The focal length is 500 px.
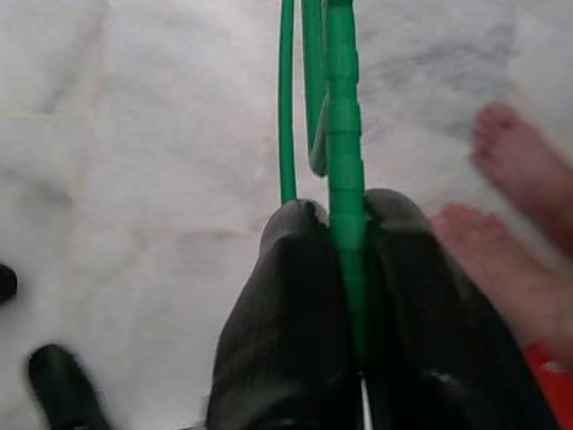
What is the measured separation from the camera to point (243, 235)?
25.50 inches

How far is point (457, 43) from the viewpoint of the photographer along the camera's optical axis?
0.69 meters

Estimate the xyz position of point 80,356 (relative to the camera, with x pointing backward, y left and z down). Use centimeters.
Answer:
(-62.8, 26.4, 18.0)

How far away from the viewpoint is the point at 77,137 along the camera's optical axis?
2.175 feet

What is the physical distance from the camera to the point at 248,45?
680 millimetres

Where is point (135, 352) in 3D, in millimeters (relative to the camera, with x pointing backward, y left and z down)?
(-630, 193, 175)

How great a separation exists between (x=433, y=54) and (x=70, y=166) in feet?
1.72

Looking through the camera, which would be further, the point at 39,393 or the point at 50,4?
the point at 50,4

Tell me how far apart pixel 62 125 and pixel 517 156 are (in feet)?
2.01

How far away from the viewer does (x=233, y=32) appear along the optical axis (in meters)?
0.68

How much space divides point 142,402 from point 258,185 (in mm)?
310

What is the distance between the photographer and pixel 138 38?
0.68 meters

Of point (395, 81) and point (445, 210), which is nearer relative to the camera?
point (445, 210)

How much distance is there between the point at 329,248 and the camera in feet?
0.23

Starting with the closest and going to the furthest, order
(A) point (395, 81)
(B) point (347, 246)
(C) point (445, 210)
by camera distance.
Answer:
(B) point (347, 246) < (C) point (445, 210) < (A) point (395, 81)

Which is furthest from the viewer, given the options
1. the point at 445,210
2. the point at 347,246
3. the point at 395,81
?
the point at 395,81

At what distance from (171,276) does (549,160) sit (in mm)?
498

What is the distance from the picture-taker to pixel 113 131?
2.178 ft

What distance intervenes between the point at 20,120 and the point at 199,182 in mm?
272

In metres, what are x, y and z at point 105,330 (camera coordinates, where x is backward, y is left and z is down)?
(-0.633, 0.233, 0.148)

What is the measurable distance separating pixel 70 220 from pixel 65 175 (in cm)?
6.3

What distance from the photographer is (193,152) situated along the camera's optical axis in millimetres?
660

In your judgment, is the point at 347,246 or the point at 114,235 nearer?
the point at 347,246
